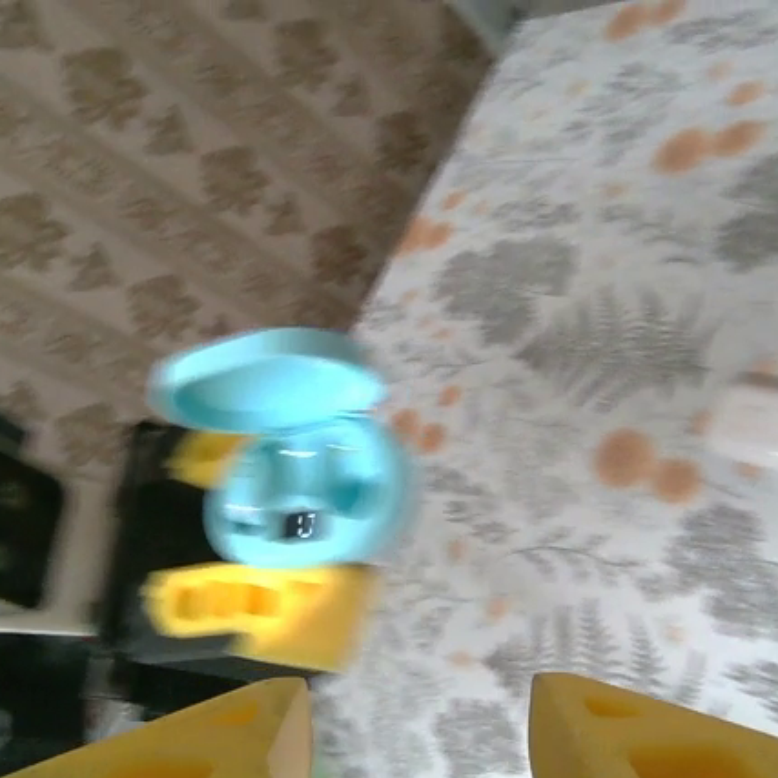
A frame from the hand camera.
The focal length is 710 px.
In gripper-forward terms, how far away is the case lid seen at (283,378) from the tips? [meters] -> 0.098 meters ahead.
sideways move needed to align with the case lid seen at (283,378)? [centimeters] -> Approximately 3.2 centimeters to the left.
